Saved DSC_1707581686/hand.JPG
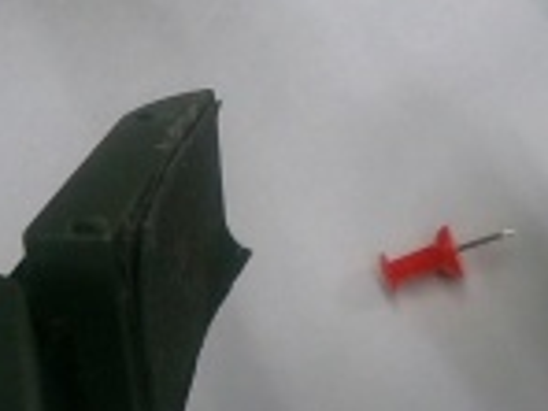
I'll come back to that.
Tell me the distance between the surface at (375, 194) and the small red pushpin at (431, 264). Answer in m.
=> A string stretched from the surface at (375, 194) to the small red pushpin at (431, 264) would measure 0.02 m.
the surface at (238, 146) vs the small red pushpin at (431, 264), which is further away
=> Between the surface at (238, 146) and the small red pushpin at (431, 264), the one lying at greater depth is the surface at (238, 146).
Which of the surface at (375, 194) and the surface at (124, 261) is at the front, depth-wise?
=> Looking at the surface at (375, 194) and the surface at (124, 261), the camera sits closer to the surface at (124, 261).
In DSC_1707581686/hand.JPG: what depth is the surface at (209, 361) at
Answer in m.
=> The estimated depth of the surface at (209, 361) from the camera is 0.14 m.
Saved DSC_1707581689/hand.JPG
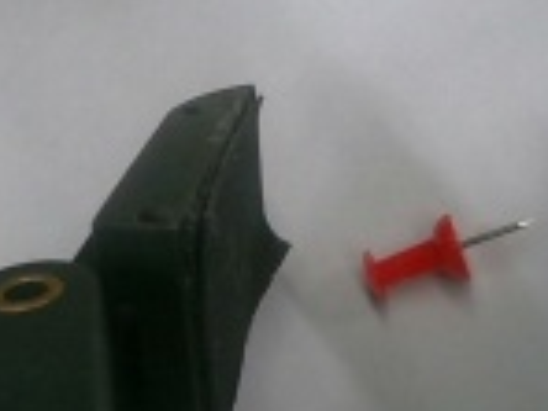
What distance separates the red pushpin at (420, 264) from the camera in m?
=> The z-distance from the camera to the red pushpin at (420, 264) is 0.10 m.
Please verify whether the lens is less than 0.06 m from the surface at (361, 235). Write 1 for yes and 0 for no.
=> 0
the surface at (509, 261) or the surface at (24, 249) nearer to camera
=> Between the surface at (509, 261) and the surface at (24, 249), the lens is nearest to the surface at (509, 261).
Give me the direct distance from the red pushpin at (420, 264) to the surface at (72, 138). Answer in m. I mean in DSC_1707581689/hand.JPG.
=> Measured in 3D, the distance from the red pushpin at (420, 264) to the surface at (72, 138) is 0.06 m.
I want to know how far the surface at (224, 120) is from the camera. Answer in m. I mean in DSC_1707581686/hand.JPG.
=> Along the camera's viewing axis, the surface at (224, 120) is 0.16 m out.
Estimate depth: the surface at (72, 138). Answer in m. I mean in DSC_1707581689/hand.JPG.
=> The camera is separated from the surface at (72, 138) by 0.13 m.
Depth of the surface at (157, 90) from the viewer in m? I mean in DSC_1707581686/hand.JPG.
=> From where the picture was taken, the surface at (157, 90) is about 0.17 m away.
